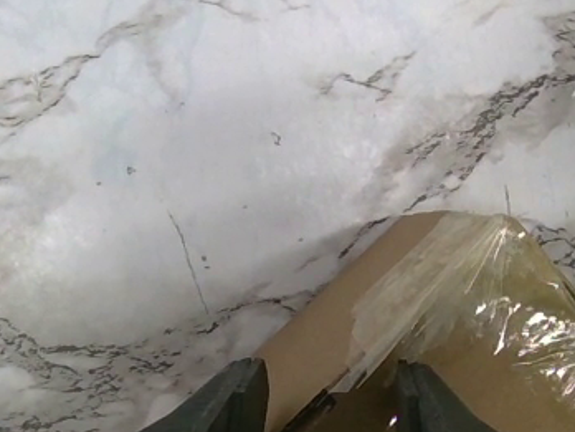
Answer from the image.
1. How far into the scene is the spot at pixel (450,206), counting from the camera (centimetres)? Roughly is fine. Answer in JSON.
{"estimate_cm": 22}
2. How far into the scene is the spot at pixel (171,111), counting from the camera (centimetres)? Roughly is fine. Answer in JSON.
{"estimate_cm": 20}
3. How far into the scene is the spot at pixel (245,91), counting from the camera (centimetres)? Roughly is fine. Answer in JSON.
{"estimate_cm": 20}
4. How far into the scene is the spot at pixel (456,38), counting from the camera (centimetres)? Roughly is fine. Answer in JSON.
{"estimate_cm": 22}
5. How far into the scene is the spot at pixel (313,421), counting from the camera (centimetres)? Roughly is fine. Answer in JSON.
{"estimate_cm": 15}
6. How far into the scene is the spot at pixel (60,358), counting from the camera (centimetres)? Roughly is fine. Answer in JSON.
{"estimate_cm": 19}
